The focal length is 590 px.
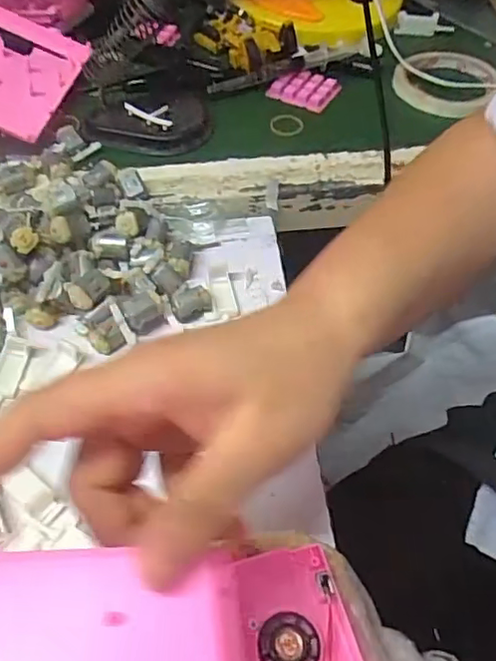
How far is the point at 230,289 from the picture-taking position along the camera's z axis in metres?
0.437

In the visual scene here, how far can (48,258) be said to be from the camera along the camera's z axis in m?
0.424

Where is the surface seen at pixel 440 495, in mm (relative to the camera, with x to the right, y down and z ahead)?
(128, 110, 403)

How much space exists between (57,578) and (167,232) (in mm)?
327

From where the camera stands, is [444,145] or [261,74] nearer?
[444,145]

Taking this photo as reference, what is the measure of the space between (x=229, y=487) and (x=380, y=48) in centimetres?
58.7

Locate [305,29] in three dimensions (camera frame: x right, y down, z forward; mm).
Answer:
(57, -308, 618)

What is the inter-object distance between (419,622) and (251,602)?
156mm

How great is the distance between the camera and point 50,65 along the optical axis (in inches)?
22.59

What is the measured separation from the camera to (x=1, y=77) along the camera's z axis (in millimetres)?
545

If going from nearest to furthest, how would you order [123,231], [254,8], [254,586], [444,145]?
[254,586] < [444,145] < [123,231] < [254,8]

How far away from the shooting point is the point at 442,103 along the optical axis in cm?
57.2

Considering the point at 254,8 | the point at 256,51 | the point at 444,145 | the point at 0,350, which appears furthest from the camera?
the point at 254,8

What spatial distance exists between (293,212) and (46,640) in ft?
1.299

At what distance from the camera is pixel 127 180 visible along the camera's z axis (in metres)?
0.468

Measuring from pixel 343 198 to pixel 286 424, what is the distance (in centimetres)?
33.5

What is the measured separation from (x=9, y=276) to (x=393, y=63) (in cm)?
43.2

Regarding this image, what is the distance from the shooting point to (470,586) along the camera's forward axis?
36.5cm

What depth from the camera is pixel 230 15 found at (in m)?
0.625

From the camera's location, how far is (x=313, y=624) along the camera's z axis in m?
0.275

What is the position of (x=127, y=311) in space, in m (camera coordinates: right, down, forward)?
(-0.082, -0.013, 0.400)

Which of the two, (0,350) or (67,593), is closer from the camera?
(67,593)

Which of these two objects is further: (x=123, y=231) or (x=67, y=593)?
(x=123, y=231)
